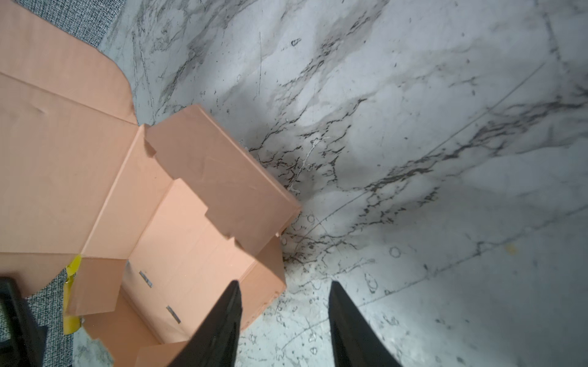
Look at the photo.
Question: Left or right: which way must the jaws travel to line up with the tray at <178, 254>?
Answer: left

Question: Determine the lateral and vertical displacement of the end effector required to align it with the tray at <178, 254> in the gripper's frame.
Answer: 9.9 cm to the left; 5.3 cm down

